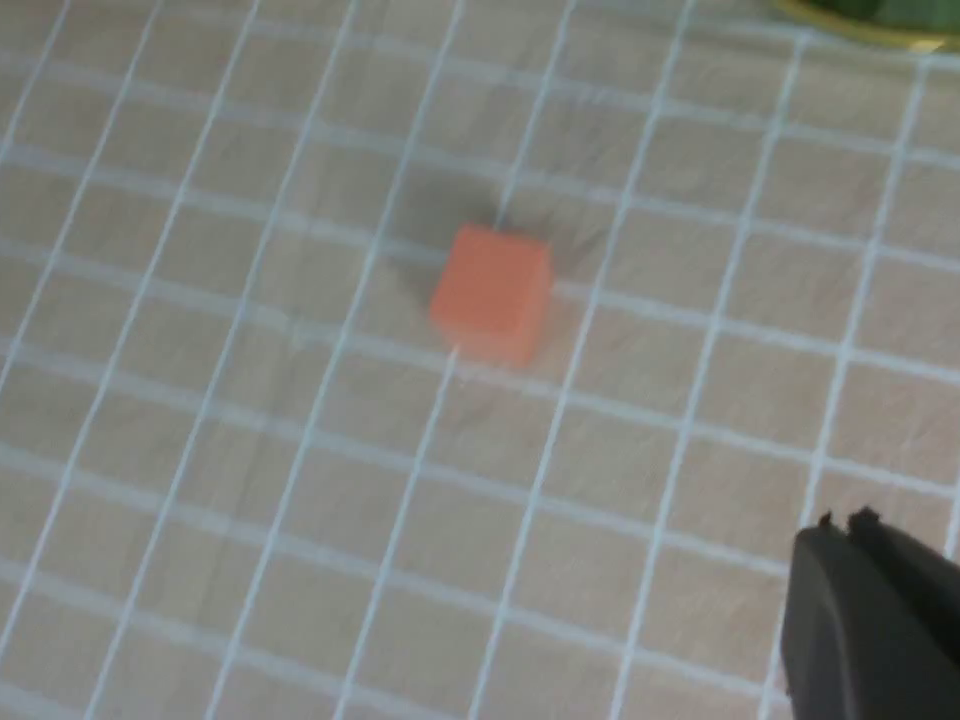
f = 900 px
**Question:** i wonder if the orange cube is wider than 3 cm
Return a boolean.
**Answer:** true

